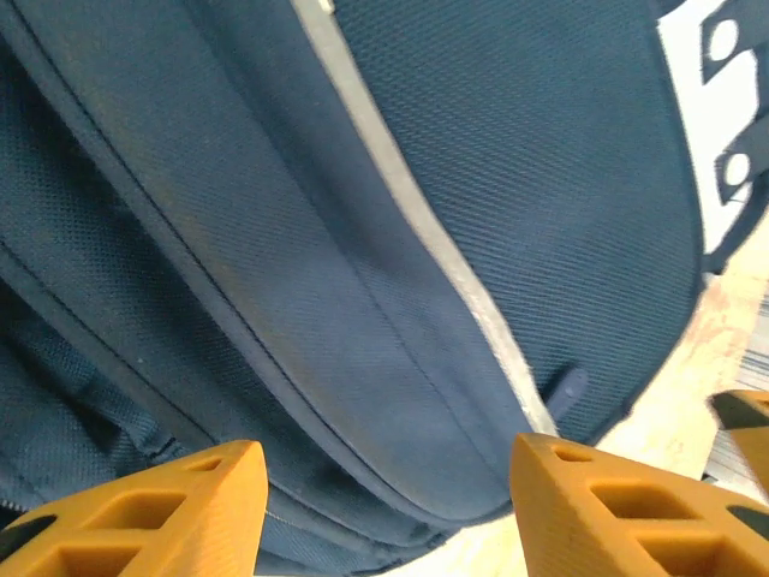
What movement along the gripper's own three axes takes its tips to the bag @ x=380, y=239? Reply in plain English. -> To get to the bag: 1mm to the left, 31mm up and 41mm forward.
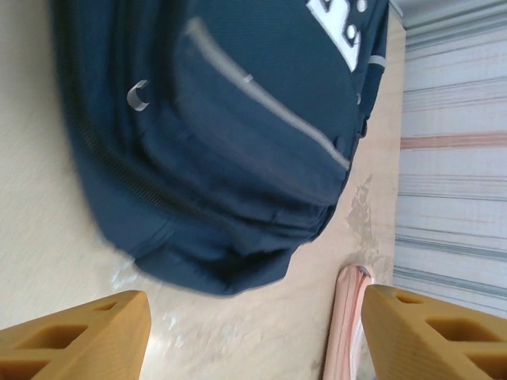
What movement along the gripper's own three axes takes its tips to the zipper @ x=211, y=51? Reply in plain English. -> To get to the zipper @ x=211, y=51: 24mm to the left, 65mm up and 127mm forward.
